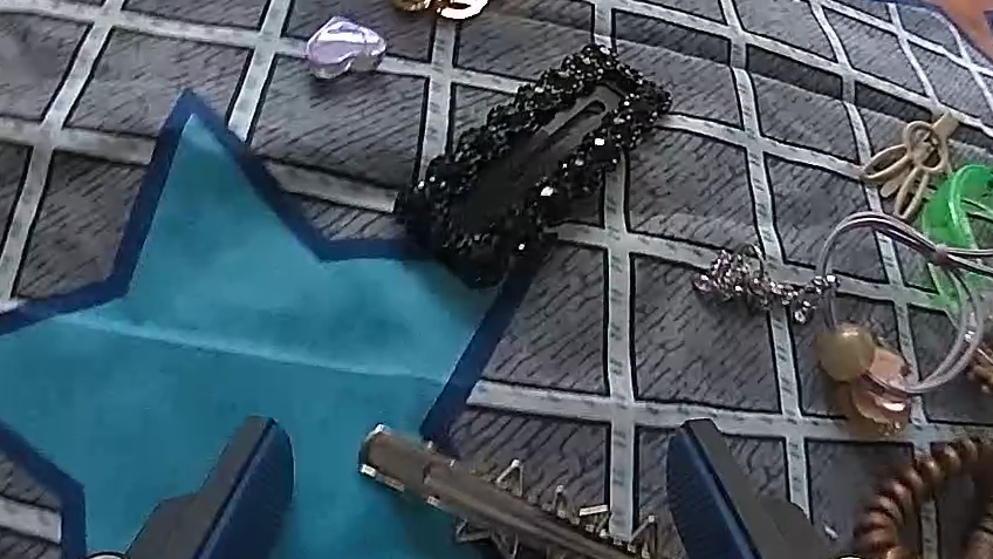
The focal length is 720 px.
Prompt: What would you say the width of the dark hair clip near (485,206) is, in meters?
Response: 0.028 m

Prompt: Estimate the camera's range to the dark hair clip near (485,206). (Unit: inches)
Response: 6.0 in

